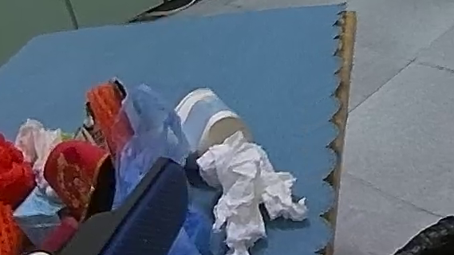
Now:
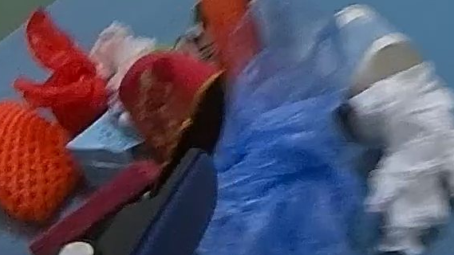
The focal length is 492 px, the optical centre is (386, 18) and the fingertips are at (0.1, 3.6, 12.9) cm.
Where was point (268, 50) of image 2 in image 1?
[136, 135]
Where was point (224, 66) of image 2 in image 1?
[111, 148]
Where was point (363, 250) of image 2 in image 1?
out of view
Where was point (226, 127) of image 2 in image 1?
[117, 189]
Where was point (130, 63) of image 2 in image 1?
[48, 151]
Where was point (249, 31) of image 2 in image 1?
[123, 123]
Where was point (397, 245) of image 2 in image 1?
[234, 252]
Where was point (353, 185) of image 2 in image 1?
[200, 216]
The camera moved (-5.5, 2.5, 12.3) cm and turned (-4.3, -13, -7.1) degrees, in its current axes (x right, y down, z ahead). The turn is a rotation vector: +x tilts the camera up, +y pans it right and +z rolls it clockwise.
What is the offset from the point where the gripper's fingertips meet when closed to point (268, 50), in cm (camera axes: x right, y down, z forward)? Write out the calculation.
Same point in image 1: (136, 135)
Lens distortion: too large to triangulate
Depth ~ 22.8 cm
Right of the camera = (x - centre x) * depth / focal length = (268 - 386) * 22.8 / 492 = -5.5 cm
Down from the camera = (y - centre y) * depth / focal length = (50 - 18) * 22.8 / 492 = 1.5 cm
From the fingertips = (right, down, depth) - fingertips = (-5.5, 1.5, 22.8) - (0.1, 3.6, 12.9) = (-5.6, -2.1, 9.9) cm
Between the fingers? no
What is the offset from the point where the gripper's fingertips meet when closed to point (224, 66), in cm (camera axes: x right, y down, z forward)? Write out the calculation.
Same point in image 1: (111, 148)
Lens distortion: too large to triangulate
Depth ~ 23.6 cm
Right of the camera ~ -8.1 cm
Down from the camera ~ 2.4 cm
From the fingertips = (right, down, depth) - fingertips = (-8.1, 2.4, 23.6) - (0.1, 3.6, 12.9) = (-8.2, -1.2, 10.7) cm
Between the fingers? no
